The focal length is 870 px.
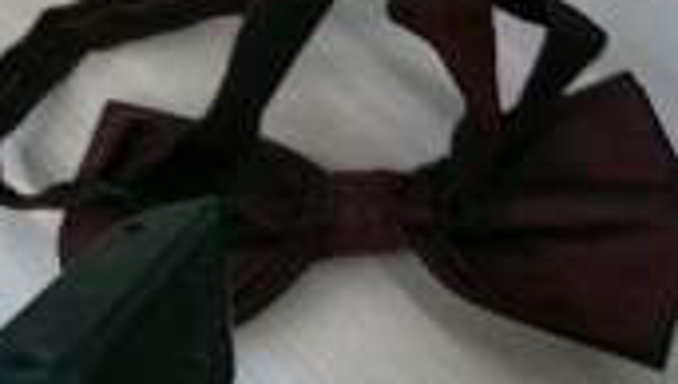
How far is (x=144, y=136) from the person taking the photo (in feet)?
0.557

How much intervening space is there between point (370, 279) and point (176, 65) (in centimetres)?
6.4

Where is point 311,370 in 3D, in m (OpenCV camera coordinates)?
(-0.005, 0.036, 0.177)

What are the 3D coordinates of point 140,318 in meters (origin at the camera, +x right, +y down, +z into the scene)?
(-0.017, 0.011, 0.078)

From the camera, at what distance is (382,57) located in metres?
0.185

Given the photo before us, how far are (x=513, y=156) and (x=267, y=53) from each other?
0.157 feet

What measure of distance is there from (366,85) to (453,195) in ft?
0.139

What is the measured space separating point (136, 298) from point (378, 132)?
0.109m

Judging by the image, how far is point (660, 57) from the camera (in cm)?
17.2

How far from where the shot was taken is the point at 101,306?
0.077 metres

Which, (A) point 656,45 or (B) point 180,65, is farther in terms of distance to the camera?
(B) point 180,65

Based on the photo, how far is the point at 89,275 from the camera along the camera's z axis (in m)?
0.083

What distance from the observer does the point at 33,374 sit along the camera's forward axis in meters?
0.067

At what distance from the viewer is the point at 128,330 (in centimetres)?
7.6

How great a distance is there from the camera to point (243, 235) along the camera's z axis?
16.7cm

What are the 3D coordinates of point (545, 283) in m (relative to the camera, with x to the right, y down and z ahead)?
(0.038, 0.017, 0.153)

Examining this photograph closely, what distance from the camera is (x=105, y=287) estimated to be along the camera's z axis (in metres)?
0.080

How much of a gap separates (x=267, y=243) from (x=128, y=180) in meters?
0.028

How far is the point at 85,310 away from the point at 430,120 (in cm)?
11.5
